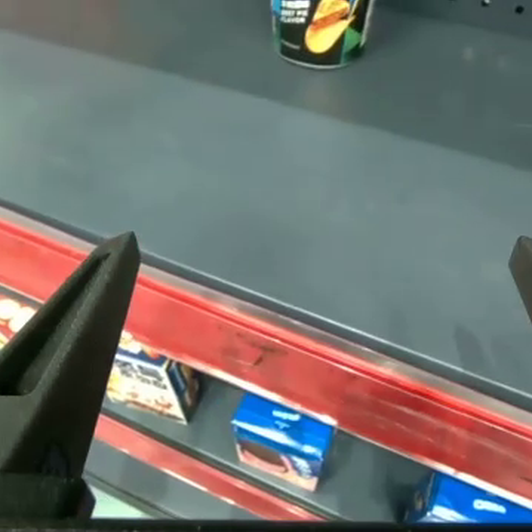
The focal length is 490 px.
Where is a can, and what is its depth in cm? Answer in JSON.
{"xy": [320, 25], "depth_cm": 33.0}
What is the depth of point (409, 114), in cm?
32.7
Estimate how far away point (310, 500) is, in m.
0.551
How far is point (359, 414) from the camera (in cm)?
24.8
